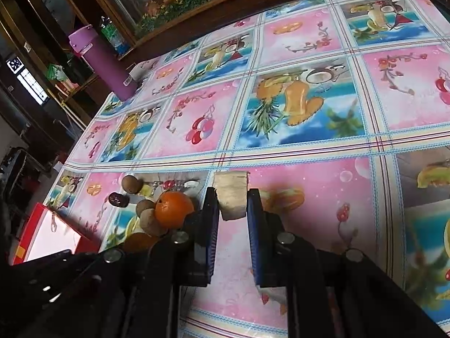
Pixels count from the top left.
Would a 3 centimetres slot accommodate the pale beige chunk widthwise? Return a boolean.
True
